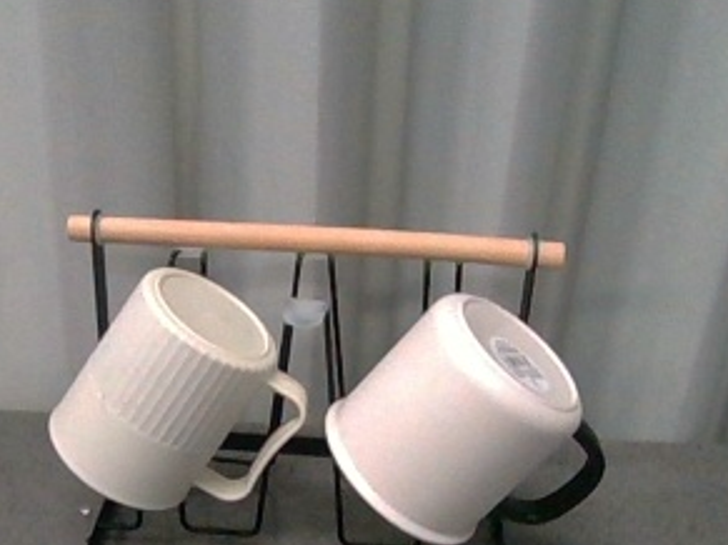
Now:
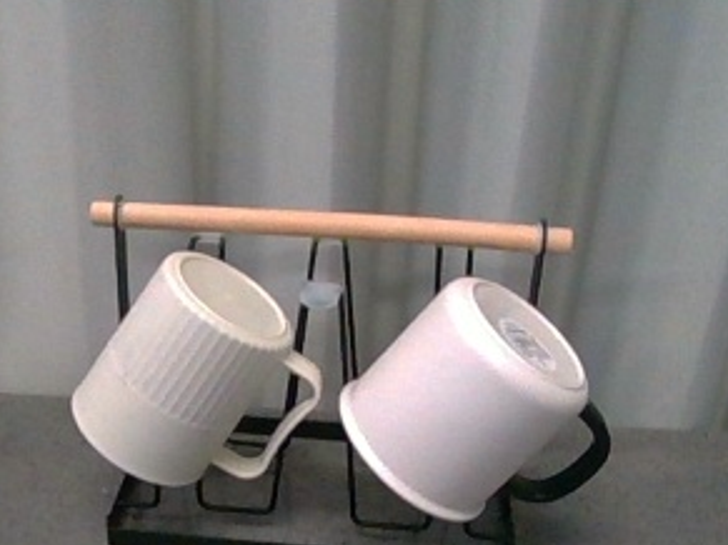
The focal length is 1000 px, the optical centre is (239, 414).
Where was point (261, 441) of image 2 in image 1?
[246, 459]
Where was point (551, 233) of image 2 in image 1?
[542, 248]
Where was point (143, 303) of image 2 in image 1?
[122, 324]
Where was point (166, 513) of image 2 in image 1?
[148, 535]
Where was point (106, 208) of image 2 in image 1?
[83, 223]
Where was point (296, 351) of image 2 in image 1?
[280, 370]
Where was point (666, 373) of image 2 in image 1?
[660, 384]
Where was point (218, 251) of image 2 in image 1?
[200, 265]
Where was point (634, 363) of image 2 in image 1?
[626, 374]
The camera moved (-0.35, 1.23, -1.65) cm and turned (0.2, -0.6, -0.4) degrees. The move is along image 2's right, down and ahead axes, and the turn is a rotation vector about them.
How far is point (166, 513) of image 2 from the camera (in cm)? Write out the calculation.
Match in image 1: (148, 535)
Lens distortion: small
Without the rotation = (148, 535) rotated by (-0.2, 0.6, 0.4) degrees = (158, 538)
Shift in y = 538 - 513 = 25 px
Pixels from centre = 538 - 414 = 124 px
Depth = (focal length * move down - pixels from centre * move ahead) / shift = (1000 * 1.23 - 124 * (-1.65)) / 25 = (1230 - (-204.6)) / 25 = 1434.6 / 25 = 57.4 cm
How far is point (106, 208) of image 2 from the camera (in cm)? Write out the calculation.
Match in image 1: (83, 223)
Lens distortion: small
Without the rotation = (83, 223) rotated by (-0.2, 0.6, 0.4) degrees = (95, 226)
Shift in y = 226 - 208 = 18 px
Pixels from centre = 226 - 414 = -188 px
Depth = (focal length * move down - pixels from centre * move ahead) / shift = (1000 * 1.23 - (-188) * (-1.65)) / 18 = (1230 - 310.2) / 18 = 919.8 / 18 = 51.1 cm
